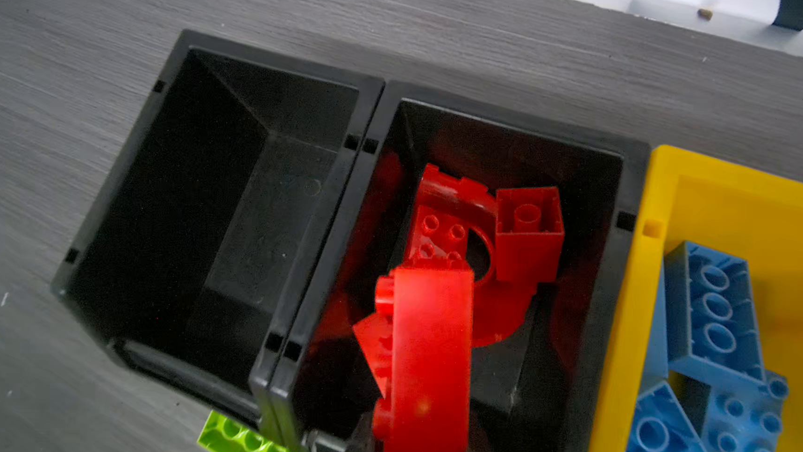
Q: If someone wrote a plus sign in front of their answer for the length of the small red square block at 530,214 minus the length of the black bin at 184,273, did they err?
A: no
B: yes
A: B: yes
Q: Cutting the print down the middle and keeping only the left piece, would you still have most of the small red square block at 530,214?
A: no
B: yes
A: A: no
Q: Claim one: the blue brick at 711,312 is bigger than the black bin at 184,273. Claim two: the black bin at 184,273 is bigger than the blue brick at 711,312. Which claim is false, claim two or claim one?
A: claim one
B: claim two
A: A: claim one
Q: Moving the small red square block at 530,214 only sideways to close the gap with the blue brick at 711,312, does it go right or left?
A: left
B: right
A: B: right
